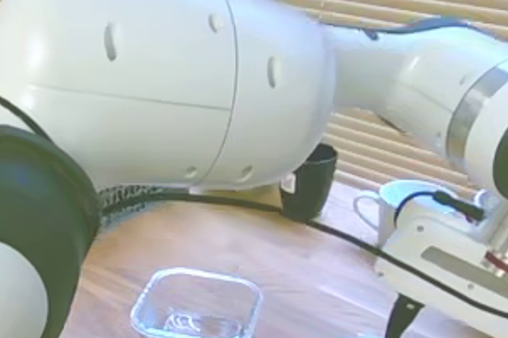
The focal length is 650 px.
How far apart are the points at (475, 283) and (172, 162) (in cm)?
35.2
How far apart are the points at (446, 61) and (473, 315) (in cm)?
22.4
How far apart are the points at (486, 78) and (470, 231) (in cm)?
15.1
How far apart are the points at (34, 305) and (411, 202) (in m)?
0.405
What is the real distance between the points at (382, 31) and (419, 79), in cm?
4.5
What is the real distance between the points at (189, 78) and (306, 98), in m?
0.064
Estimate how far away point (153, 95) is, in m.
0.298
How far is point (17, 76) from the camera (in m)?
0.288
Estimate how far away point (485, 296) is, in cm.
55.4
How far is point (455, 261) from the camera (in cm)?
55.7
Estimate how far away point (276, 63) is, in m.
0.313
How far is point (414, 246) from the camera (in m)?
0.563
